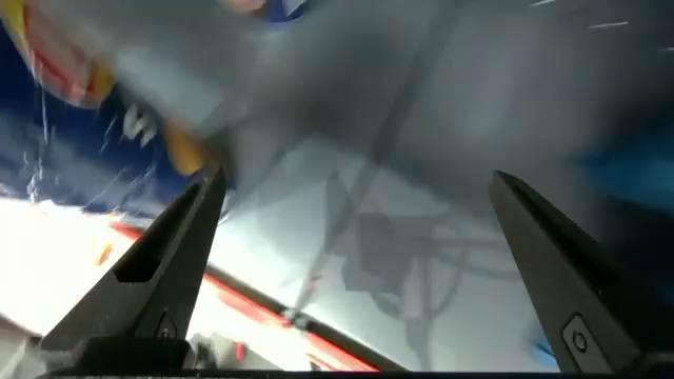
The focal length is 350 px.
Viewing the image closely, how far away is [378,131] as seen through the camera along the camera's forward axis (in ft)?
0.883

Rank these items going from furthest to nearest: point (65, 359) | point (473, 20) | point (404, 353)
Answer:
point (473, 20) > point (404, 353) > point (65, 359)

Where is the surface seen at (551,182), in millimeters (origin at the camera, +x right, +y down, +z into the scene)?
(157, -6, 253)

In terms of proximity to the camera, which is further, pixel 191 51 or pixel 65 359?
pixel 191 51

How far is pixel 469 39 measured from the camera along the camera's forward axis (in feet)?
0.936

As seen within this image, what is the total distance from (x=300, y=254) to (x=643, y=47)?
0.303 meters

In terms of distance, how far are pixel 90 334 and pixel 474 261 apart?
0.745ft

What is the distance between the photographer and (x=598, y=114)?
263mm

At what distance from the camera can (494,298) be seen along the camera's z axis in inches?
9.20

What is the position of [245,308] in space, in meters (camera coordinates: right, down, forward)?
(-0.065, 0.084, 0.243)

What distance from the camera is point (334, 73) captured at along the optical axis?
0.283 m

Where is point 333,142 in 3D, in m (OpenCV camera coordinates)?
(-0.004, -0.038, 0.268)

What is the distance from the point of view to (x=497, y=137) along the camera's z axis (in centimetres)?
26.3

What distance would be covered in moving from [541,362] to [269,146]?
24.1cm

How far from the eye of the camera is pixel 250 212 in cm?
25.7

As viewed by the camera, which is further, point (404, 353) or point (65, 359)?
point (404, 353)

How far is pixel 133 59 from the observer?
29.6 cm

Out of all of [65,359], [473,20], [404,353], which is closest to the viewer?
[65,359]

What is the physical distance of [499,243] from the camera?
24.3cm

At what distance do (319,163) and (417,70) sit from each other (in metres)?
0.113

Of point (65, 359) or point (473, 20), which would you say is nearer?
point (65, 359)

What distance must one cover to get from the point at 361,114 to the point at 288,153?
2.60 inches

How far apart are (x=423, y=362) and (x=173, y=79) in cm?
29.2
